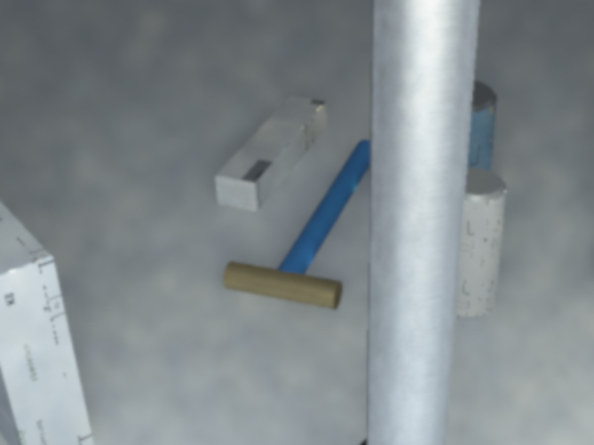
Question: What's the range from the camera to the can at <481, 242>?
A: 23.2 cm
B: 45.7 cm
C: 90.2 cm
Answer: C

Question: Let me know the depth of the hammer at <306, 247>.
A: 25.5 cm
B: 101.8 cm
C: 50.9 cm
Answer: B

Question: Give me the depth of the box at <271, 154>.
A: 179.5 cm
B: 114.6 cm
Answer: B

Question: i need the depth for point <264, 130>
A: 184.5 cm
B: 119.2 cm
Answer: B

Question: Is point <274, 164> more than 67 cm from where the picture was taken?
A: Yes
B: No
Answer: A

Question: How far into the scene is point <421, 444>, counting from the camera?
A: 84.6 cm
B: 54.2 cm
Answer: B

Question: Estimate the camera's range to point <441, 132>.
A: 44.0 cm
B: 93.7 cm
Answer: A

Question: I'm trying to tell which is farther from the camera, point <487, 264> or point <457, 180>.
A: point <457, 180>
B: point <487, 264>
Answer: B

